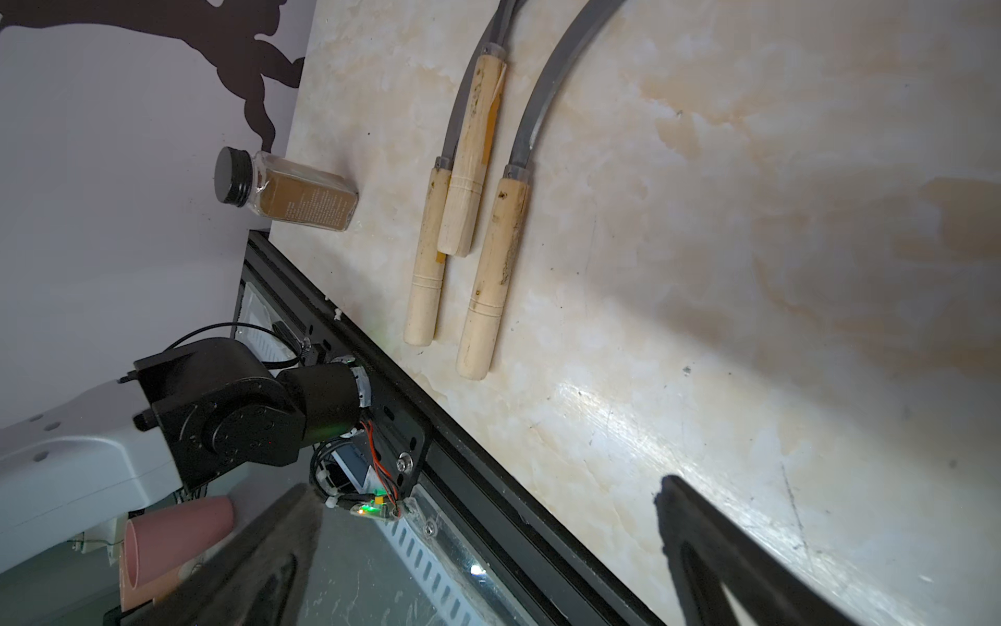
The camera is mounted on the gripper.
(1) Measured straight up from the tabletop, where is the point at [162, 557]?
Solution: Approximately 0.080 meters.
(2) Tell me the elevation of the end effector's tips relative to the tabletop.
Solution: Approximately 0.130 meters.
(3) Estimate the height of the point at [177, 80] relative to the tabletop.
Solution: Approximately 0.105 meters.
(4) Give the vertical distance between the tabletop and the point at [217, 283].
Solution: Approximately 0.033 meters.
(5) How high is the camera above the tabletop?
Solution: Approximately 0.209 meters.
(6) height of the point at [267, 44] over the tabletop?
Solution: Approximately 0.030 meters.
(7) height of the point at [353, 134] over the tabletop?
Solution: Approximately 0.000 meters.
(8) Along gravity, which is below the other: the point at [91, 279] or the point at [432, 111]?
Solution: The point at [432, 111].
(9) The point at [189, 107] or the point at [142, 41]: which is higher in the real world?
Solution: The point at [142, 41].
